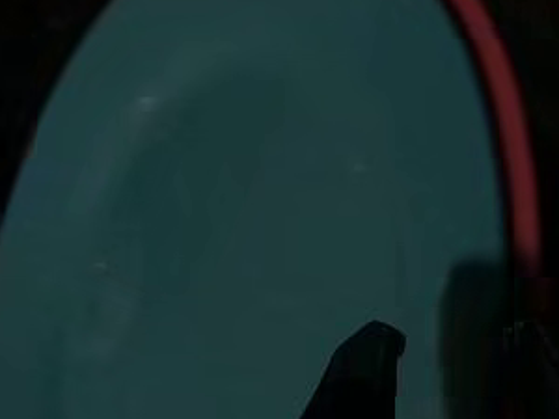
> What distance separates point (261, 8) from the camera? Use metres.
0.193 metres
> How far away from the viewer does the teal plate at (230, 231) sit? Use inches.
7.9 inches
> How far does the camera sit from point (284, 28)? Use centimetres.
18.7 centimetres
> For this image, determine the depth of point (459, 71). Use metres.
0.126 metres
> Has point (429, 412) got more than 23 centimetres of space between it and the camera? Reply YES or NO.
NO
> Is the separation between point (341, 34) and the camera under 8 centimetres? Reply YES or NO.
NO
